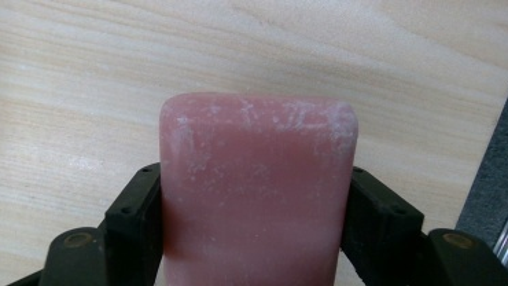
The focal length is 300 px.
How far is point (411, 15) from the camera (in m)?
0.113
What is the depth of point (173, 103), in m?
0.077
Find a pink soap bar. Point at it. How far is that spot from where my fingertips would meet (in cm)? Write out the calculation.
Where the fingertips would meet: pixel (246, 182), depth ≈ 11.2 cm
Pink soap bar: pixel (257, 150), depth ≈ 7.4 cm
Ahead = object depth - fingertip depth = 7.4 - 11.2 = -3.8 cm
Right of the fingertips ≈ 0.0 cm
Down from the fingertips ≈ -1.0 cm
Total distance = √(ahead² + right² + down²) = √((-3.8)² + 0.0² + (-1.0)²) = 3.9 cm
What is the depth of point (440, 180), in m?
0.127
